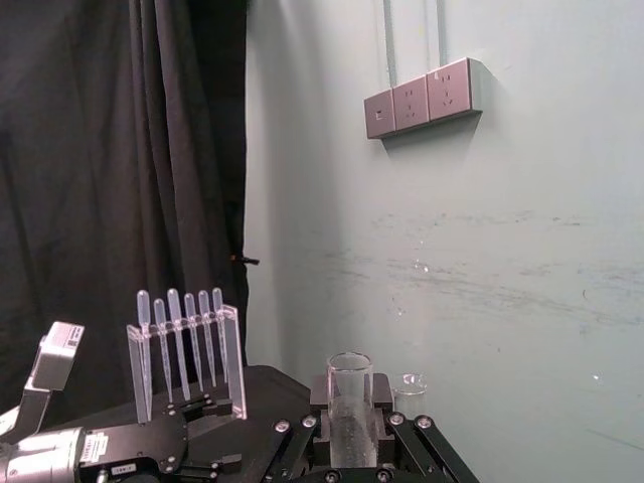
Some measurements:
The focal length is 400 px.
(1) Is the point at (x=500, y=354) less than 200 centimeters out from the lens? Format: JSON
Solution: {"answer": true}
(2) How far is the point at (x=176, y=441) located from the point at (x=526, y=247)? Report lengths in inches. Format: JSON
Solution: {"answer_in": 23.1}
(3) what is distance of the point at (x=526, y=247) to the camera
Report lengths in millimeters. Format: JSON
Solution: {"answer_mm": 660}
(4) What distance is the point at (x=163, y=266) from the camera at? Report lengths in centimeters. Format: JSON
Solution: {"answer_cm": 107.2}
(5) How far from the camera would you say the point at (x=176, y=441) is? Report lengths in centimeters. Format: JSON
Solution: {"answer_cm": 40.5}
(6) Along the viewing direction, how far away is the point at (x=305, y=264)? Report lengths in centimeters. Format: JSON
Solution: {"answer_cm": 123.2}
